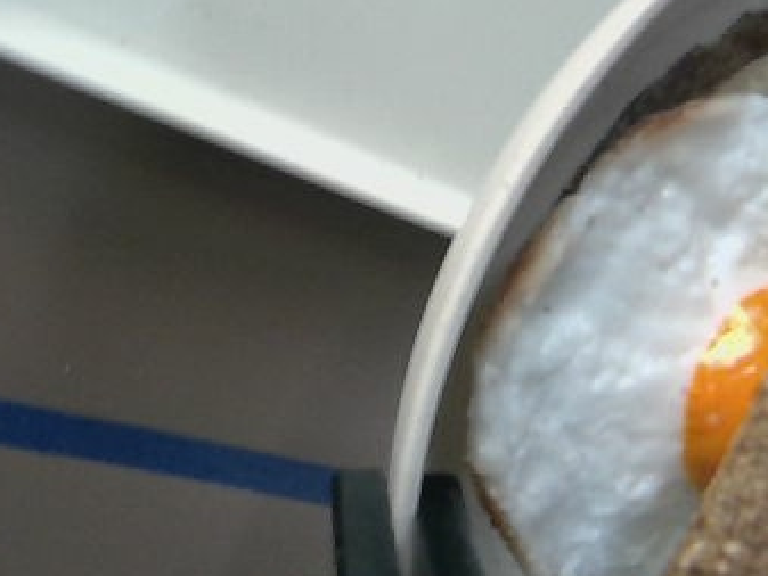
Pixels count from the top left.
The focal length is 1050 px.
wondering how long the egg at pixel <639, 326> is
7.9 centimetres
